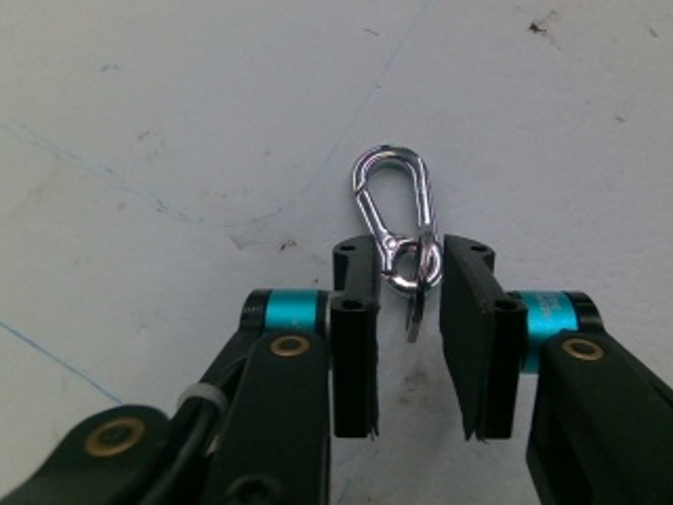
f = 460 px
The silver carabiner clip @ (396, 209): how much farther than the point at (457, 436)? Reply in plain English.
Looks like 0.9 inches.
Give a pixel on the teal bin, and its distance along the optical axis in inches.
This image doesn't seem to have a teal bin in it.
